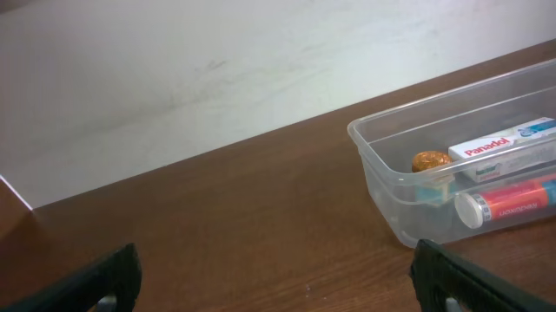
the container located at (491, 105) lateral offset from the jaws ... 0.26m right.
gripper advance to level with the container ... 0.27m.
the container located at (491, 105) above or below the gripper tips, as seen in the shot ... Above.
